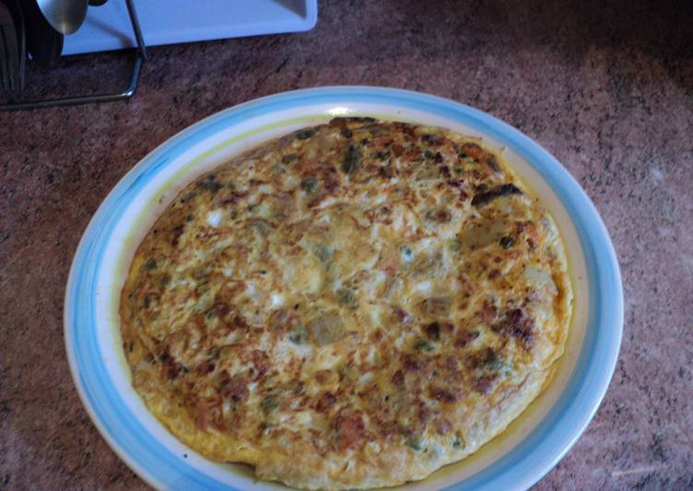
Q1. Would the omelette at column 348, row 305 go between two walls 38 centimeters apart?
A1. Yep.

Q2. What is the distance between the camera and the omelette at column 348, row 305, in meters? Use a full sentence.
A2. The estimated depth of the omelette at column 348, row 305 from the camera is 0.491 meters.

